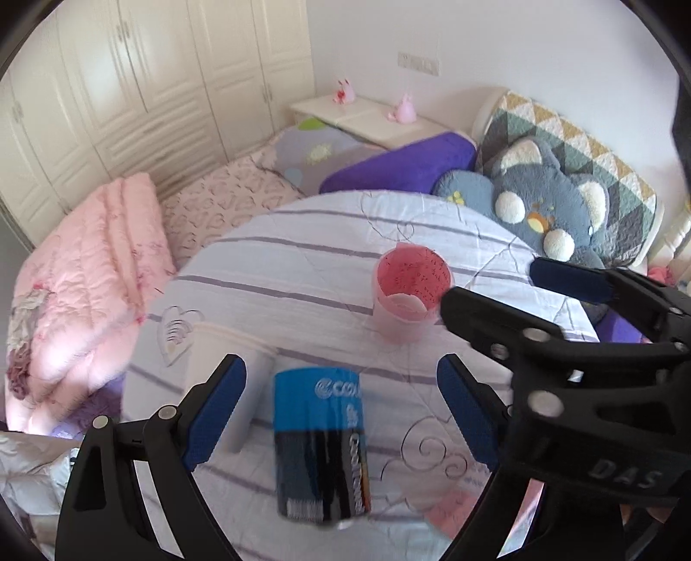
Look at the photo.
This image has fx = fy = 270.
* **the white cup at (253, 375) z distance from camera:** 0.178 m
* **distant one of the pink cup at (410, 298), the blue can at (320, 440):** the pink cup
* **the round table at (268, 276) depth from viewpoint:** 0.285 m
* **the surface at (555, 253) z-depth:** 0.536 m
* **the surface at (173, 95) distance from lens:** 1.067 m
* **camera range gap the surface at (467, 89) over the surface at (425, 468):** 0.647 m
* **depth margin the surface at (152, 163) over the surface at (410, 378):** 1.055 m
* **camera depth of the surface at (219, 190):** 1.150 m
